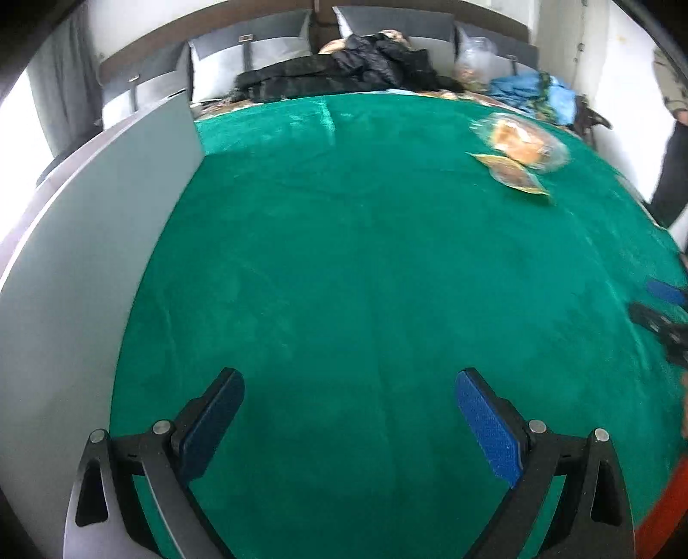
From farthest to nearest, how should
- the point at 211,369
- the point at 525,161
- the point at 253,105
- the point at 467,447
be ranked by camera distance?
the point at 253,105
the point at 525,161
the point at 211,369
the point at 467,447

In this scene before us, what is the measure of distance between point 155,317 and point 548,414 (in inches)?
9.97

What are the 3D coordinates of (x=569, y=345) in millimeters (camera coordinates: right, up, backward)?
(147, -33, -128)

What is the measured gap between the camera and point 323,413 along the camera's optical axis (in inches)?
4.59

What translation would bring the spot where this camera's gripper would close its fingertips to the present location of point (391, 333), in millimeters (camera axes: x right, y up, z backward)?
(24, 15, -8)

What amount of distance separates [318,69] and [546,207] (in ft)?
2.951

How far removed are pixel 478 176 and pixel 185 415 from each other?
0.301m

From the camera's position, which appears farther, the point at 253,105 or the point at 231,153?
the point at 253,105

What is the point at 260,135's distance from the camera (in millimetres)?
300

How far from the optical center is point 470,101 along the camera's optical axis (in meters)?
0.700

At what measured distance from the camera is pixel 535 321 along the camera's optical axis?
0.456 feet

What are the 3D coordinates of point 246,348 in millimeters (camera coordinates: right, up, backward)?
(-55, -29, -135)

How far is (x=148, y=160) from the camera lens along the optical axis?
0.528ft

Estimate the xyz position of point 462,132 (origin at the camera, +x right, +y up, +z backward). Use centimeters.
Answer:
(16.7, 23.5, -30.6)

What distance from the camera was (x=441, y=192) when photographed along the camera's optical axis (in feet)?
0.695

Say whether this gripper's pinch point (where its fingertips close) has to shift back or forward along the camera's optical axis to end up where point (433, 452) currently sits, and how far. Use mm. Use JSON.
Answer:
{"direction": "back", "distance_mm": 27}

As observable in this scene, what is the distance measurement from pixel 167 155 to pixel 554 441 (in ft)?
1.095

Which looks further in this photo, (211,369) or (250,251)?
(250,251)

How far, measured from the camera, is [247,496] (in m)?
0.092

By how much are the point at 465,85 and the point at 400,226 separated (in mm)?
1204

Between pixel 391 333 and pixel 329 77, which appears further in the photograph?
pixel 329 77

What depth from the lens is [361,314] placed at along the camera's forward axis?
0.145 m

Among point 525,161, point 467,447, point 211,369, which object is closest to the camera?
point 467,447

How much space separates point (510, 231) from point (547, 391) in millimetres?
130

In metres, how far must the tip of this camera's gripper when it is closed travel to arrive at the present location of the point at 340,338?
0.015

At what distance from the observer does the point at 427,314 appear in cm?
14.4

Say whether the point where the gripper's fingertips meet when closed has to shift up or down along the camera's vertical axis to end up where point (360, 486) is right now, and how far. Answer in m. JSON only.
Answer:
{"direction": "down", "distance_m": 0.051}
